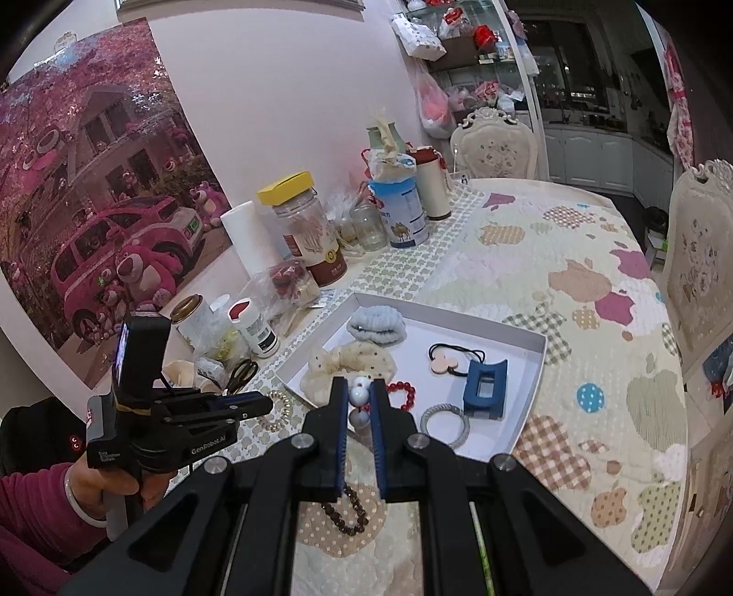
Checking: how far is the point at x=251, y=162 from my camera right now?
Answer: 23 in
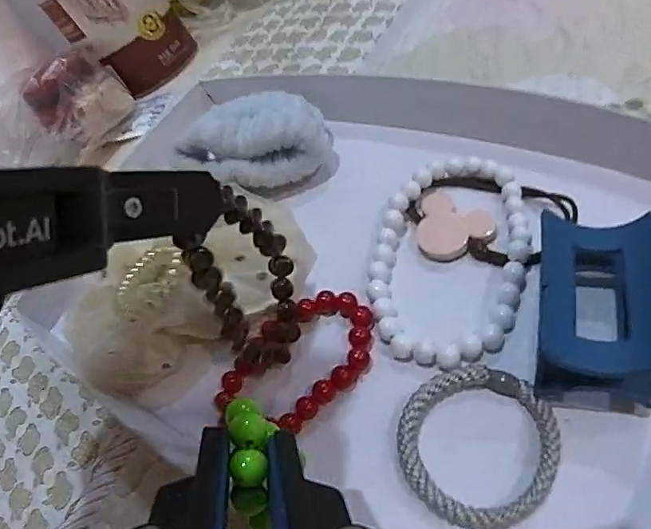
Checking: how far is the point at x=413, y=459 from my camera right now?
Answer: 6 in
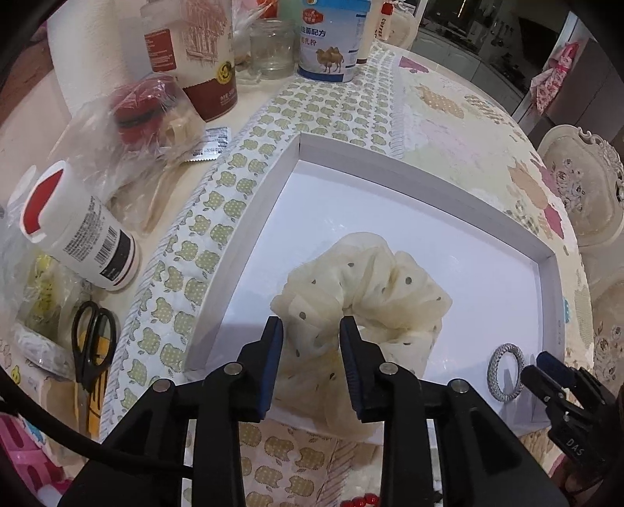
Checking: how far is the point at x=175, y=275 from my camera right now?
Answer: 6 in
